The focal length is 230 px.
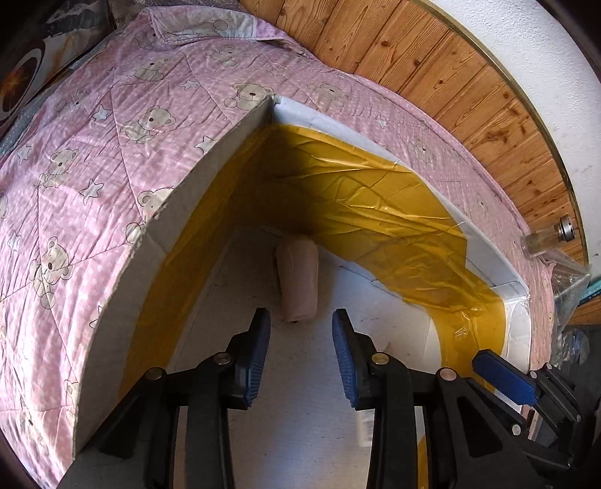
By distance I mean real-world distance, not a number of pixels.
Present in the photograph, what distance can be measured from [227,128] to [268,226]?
12.9 centimetres

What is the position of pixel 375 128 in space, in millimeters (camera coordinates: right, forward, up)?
(112, 293, 188)

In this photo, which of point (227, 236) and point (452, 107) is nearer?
point (227, 236)

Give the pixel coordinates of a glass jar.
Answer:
[548,237]

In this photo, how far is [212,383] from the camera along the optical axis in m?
0.065

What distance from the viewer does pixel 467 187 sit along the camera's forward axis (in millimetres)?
347

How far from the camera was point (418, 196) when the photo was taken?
0.098 metres

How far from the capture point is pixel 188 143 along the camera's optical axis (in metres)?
0.192

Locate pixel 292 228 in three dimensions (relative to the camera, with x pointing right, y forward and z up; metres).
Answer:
(-0.006, 0.162, 0.019)

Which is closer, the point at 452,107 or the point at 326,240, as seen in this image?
the point at 326,240

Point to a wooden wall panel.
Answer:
(432, 75)

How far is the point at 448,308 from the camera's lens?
18.6cm

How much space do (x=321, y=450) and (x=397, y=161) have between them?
21.6 cm

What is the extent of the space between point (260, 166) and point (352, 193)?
0.162 ft

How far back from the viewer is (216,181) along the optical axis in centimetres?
7.6

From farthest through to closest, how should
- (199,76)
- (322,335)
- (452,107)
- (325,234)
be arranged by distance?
(452,107)
(199,76)
(322,335)
(325,234)

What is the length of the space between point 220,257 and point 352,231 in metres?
0.097

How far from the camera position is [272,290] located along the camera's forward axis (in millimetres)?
174

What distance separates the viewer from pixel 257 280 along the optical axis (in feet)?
0.565

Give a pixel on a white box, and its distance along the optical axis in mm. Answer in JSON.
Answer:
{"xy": [195, 211], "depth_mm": 74}
